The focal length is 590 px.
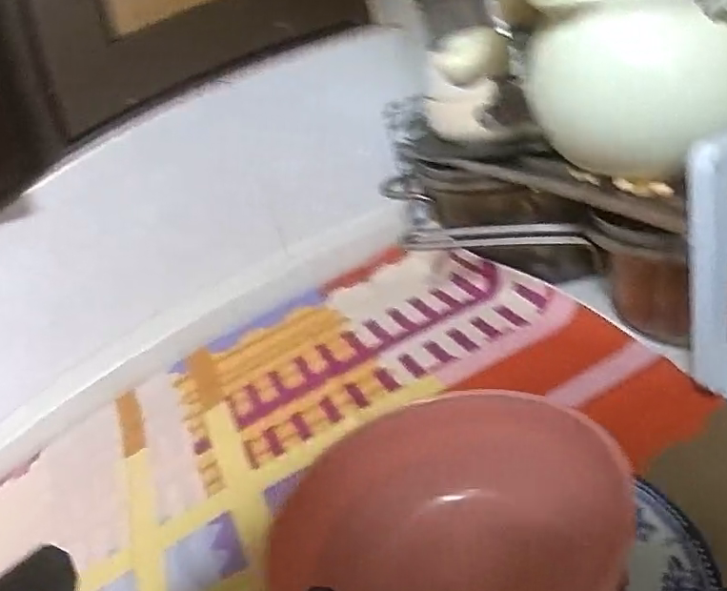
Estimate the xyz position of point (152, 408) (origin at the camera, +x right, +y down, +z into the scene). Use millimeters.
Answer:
(-207, 96, 536)

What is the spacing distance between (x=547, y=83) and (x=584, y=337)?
0.632 ft

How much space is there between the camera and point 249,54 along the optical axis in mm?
594

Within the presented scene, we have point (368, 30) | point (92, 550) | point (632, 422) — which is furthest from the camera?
point (368, 30)

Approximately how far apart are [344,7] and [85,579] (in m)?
0.597

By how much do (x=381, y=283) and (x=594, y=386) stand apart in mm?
274

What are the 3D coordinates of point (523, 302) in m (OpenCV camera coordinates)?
(0.133, 0.005, 0.478)

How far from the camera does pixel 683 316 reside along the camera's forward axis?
13.86 inches

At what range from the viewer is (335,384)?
46.6 cm

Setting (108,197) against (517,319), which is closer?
(517,319)

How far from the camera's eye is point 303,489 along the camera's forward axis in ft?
0.700

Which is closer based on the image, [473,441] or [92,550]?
[473,441]

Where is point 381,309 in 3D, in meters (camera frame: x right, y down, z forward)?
(0.017, 0.013, 0.548)

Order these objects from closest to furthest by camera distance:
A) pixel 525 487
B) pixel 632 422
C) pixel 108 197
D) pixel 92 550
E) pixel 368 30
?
1. pixel 525 487
2. pixel 632 422
3. pixel 92 550
4. pixel 108 197
5. pixel 368 30

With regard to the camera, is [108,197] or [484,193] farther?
[108,197]

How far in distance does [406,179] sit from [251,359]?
231 mm

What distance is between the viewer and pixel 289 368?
0.514m

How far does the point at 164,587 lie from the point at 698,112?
430mm

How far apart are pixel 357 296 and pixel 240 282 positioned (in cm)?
12.5

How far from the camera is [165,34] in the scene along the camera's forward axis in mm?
554

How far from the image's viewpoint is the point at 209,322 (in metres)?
0.586

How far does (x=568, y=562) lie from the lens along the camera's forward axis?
0.569 ft

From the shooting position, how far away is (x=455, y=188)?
1.608 ft
